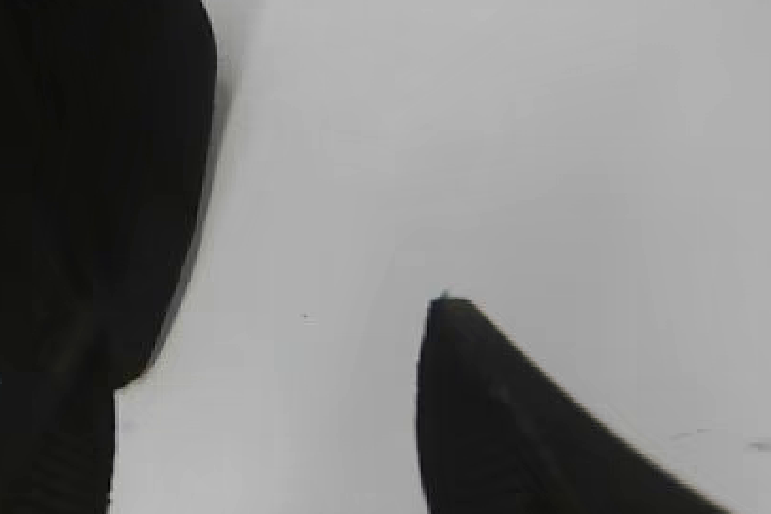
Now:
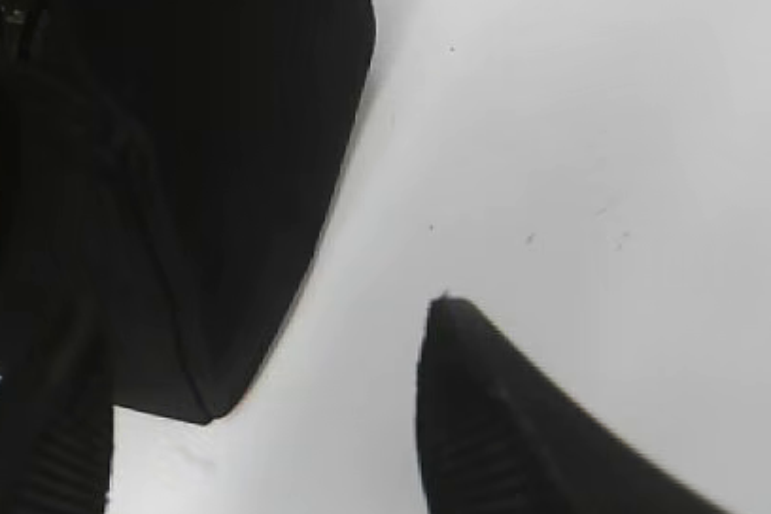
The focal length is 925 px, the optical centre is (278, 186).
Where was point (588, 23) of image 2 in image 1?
[399, 25]
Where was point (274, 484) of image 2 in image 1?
[187, 438]
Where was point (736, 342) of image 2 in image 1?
[563, 248]
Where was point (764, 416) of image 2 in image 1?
[598, 302]
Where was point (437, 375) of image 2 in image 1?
on the gripper
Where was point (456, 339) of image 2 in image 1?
on the gripper
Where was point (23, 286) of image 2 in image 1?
out of view
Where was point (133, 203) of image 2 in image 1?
out of view
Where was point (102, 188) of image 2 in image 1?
out of view
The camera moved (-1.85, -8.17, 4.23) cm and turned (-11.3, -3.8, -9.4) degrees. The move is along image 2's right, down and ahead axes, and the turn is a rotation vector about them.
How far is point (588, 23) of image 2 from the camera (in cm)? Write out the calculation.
Same point in image 1: (399, 25)
Lens distortion: small
With the camera's turn undone = (399, 25) rotated by (11.3, 3.8, 9.4) degrees = (512, -145)
Disparity in y = -145 - 23 = -168 px
Pixels from centre = -145 - 186 = -331 px
Depth = (focal length × move down - pixels from centre × move ahead) / disparity = (925 × (-8.17) - (-331) × 4.23) / (-168) = (-7557.25 - (-1400.13)) / (-168) = -6157.12 / (-168) = 36.6 cm
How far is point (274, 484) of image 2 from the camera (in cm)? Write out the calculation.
Same point in image 1: (187, 438)
Lens distortion: small
With the camera's turn undone = (187, 438) rotated by (11.3, 3.8, 9.4) degrees = (227, 237)
Disparity in y = 237 - 484 = -247 px
Pixels from centre = 237 - 186 = 51 px
Depth = (focal length × move down - pixels from centre × move ahead) / disparity = (925 × (-8.17) - 51 × 4.23) / (-247) = (-7557.25 - 215.73) / (-247) = -7772.98 / (-247) = 31.5 cm
